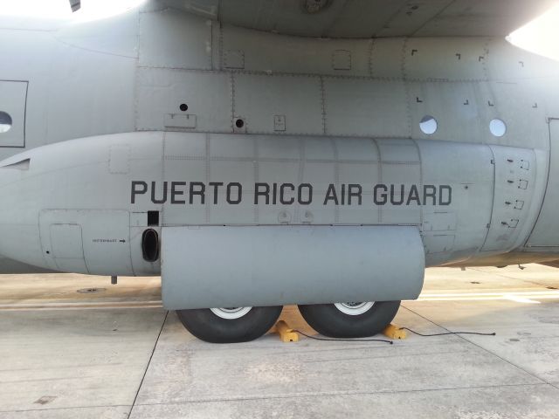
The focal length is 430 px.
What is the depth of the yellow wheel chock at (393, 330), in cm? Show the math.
Edge pixels: (385, 328), (405, 336)
True size ≈ 29.5 cm
Size in pixels = √((405 - 385)² + (336 - 328)²) = 22 px
Distance from the camera = focal length × true size / size in pixels = 430 × 29.5 / 22 = 576.6 cm
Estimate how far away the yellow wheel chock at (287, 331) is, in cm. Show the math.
Edge pixels: (276, 323), (297, 341)
True size ≈ 35.5 cm
Size in pixels = √((297 - 276)² + (341 - 323)²) = 28 px
Distance from the camera = focal length × true size / size in pixels = 430 × 35.5 / 28 = 545.2 cm
